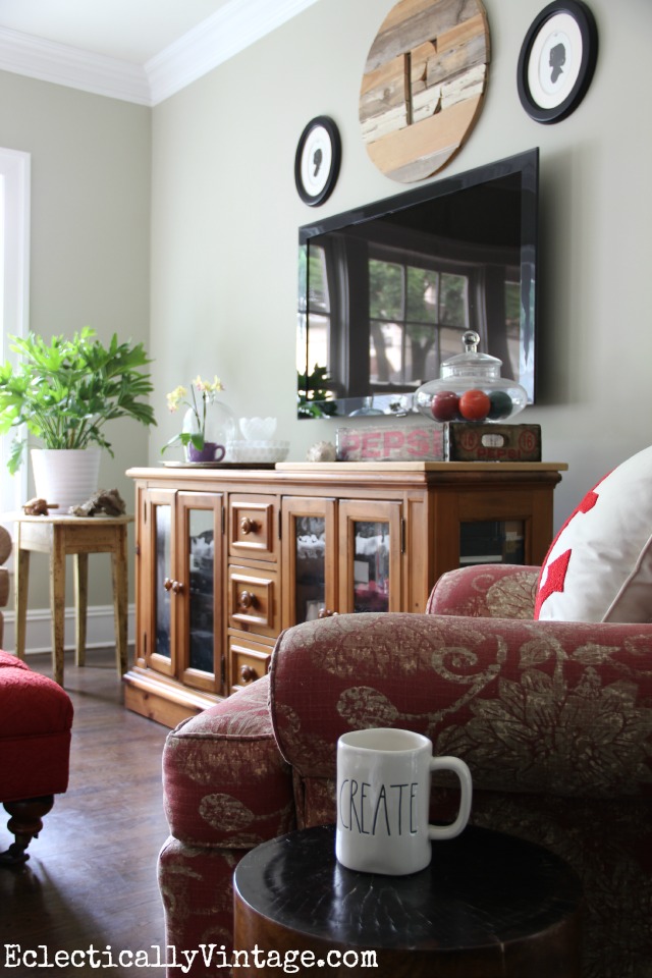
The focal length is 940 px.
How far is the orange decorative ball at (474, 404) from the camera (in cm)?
226.0
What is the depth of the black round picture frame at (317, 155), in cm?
341.4
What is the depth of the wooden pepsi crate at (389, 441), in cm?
246.5
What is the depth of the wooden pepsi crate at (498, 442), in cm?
225.6
